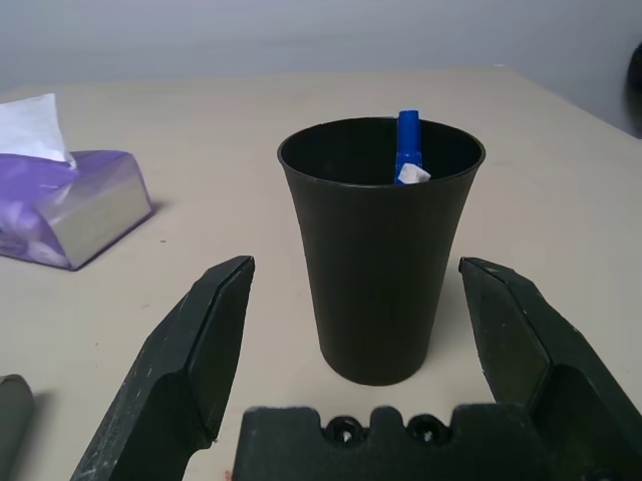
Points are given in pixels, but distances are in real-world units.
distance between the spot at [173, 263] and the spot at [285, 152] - 18 centimetres
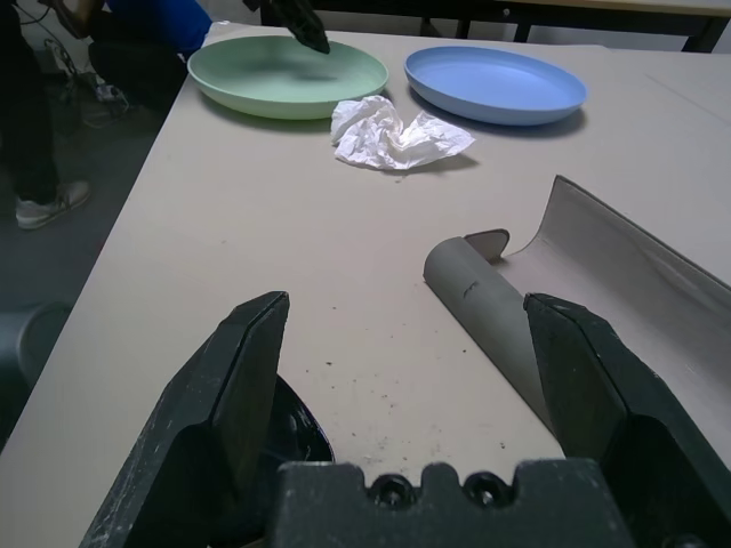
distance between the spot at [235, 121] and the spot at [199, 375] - 34 centimetres
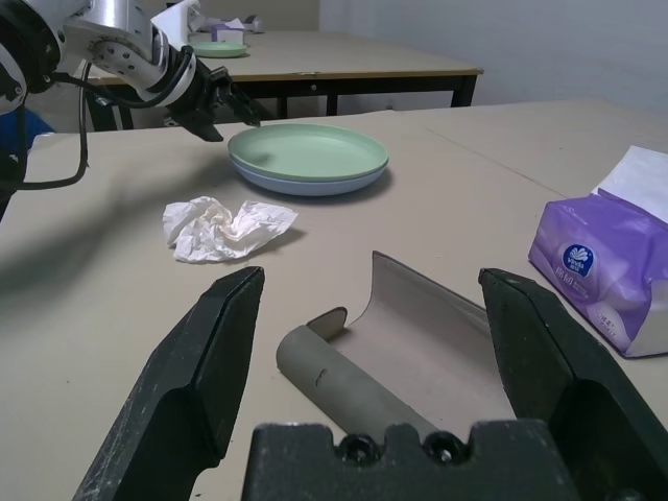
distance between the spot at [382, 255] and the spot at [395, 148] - 40 centimetres
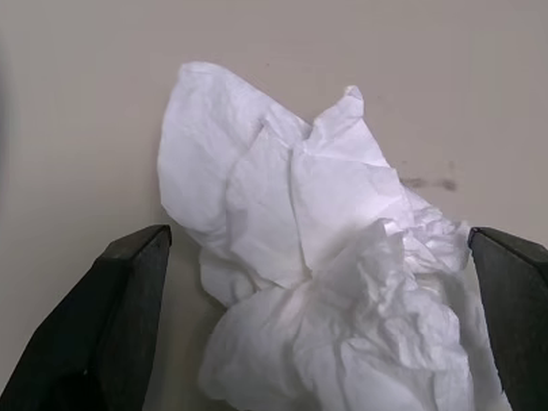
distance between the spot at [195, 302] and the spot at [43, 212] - 5 centimetres
